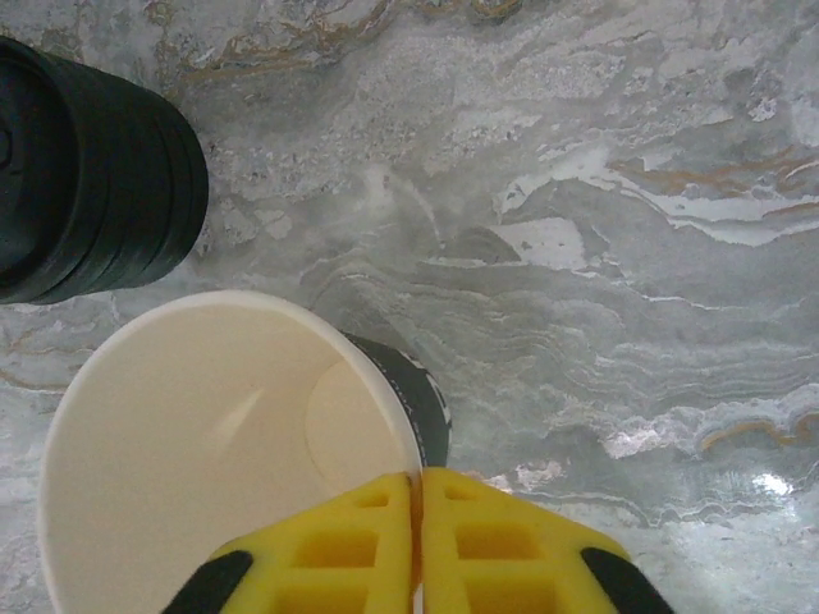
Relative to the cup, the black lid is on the left in the image.
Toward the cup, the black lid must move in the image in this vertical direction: down.
